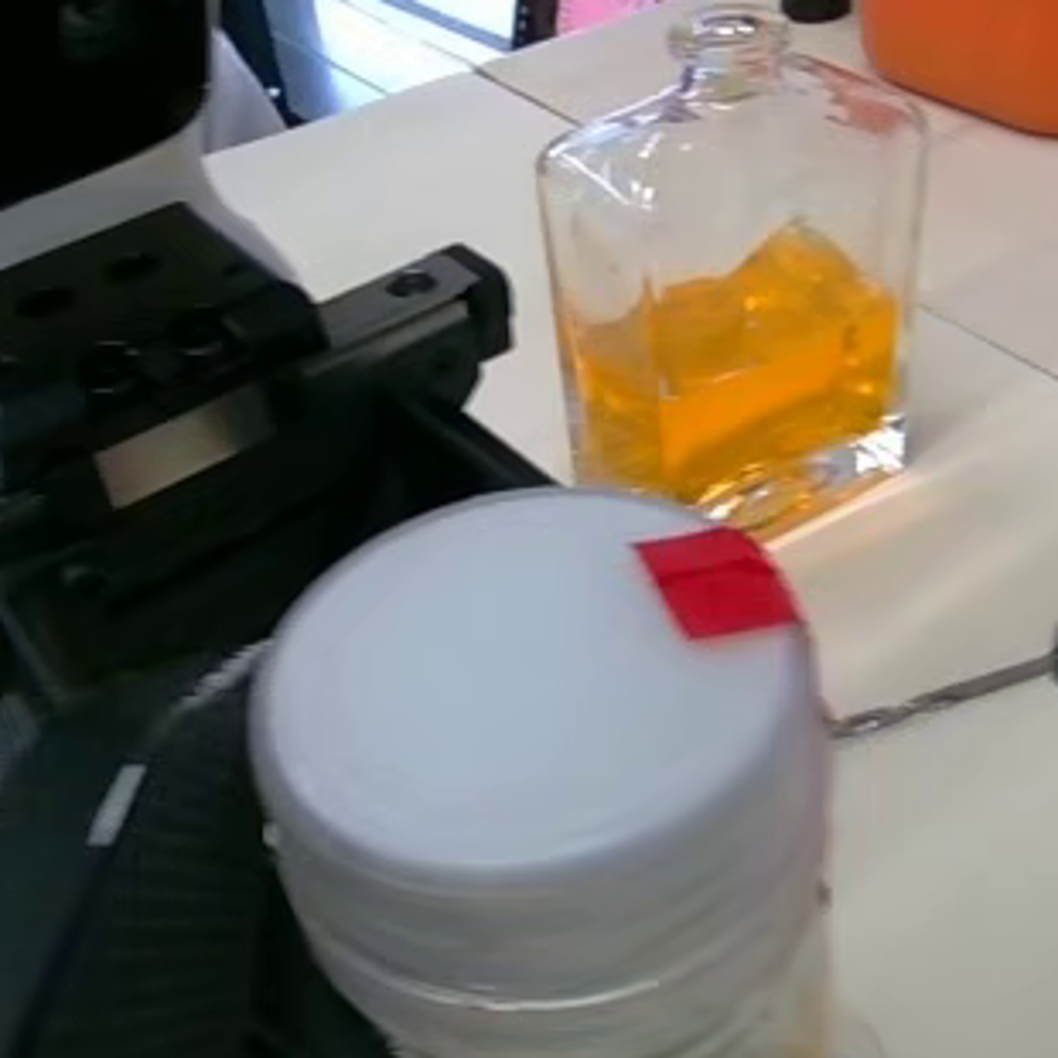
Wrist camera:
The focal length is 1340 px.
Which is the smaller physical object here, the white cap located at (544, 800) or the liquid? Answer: the white cap
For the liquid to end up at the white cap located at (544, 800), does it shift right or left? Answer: left
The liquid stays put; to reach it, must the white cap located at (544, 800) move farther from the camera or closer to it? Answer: farther
